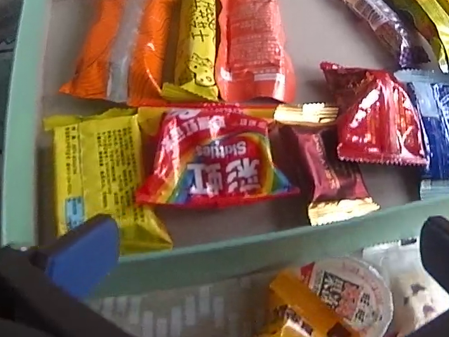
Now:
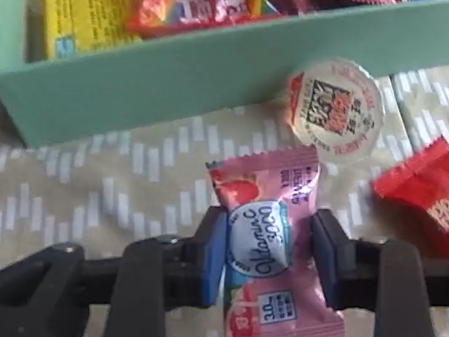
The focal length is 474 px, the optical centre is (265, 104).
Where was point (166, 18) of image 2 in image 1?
[176, 188]
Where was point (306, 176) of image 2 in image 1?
out of view
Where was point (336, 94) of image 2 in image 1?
[346, 286]
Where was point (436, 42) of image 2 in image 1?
[446, 216]
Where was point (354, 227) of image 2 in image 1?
out of view
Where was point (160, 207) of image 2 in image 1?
out of view
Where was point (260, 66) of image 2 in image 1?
[267, 257]
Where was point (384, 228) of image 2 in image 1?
out of view
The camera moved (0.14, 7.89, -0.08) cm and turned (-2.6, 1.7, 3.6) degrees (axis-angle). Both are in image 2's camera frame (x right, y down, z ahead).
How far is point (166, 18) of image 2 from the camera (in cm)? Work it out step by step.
In image 1: (176, 188)
Lens distortion: small
Without the rotation = (176, 188) rotated by (2.6, -1.7, -3.6) degrees = (167, 172)
Disparity in y = 172 − 18 = 154 px
Pixels from centre = 172 − 104 = 68 px
Depth = (focal length × move down − pixels from centre × move ahead) / disparity = (474 × 7.89 − 68 × (-0.08)) / 154 = (3739.86 − (-5.44)) / 154 = 3745.3 / 154 = 24.3 cm
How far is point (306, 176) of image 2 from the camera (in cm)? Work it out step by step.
In image 1: out of view, so can't triangulate
Depth by eye ≈ 15.5 cm
